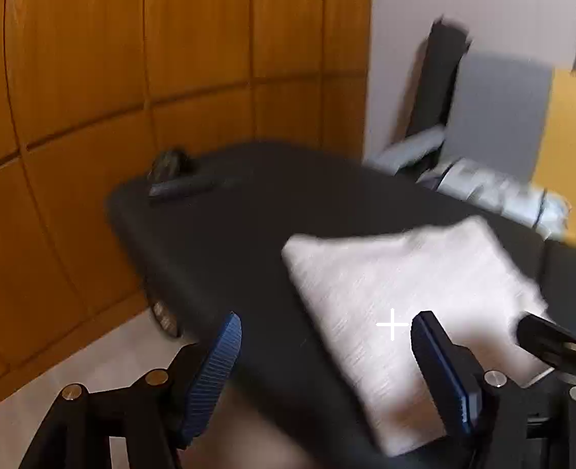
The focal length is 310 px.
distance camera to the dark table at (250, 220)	21.1 inches
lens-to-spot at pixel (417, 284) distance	11.9 inches
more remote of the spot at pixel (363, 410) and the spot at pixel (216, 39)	the spot at pixel (216, 39)
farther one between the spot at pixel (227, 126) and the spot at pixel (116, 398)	the spot at pixel (227, 126)
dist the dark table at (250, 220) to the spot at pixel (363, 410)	14.4 inches
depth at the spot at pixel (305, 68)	45.1 inches
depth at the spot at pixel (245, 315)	14.0 inches
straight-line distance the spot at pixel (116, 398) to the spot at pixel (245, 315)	11.4 inches
